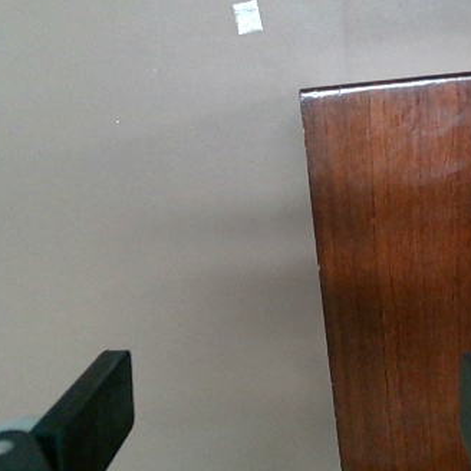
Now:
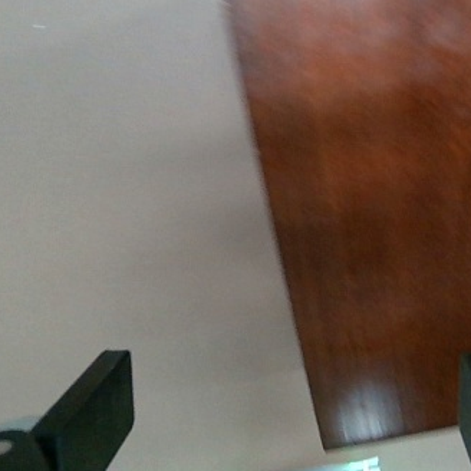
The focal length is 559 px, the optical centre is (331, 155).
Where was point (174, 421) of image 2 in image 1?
out of view
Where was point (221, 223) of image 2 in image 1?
[263, 322]
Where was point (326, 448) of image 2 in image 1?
out of view
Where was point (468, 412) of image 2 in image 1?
on the gripper
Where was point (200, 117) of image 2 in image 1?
[254, 217]
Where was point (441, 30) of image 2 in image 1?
out of view
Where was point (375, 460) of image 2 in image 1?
out of view
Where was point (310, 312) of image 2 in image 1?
[354, 432]
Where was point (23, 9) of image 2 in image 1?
[105, 105]
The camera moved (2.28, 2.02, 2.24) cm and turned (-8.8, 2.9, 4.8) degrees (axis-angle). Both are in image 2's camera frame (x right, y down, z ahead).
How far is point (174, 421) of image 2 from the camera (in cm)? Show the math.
Same point in image 1: out of view, so can't triangulate
Depth by eye ≈ 63.1 cm
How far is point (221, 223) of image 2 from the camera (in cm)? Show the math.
Same point in image 1: (263, 322)
Lens distortion: small
Corrected for the turn = (263, 322) rotated by (8.8, -2.9, -4.8) degrees = (247, 239)
Parallax in x = 247 - 221 = 26 px
Pixels from centre = 247 - 331 = -84 px
Depth = (focal length * move right - pixels from centre * move ahead) / parallax = (559 * 2.28 - (-84) * 2.24) / 26 = (1274.52 - (-188.16)) / 26 = 1462.68 / 26 = 56.3 cm
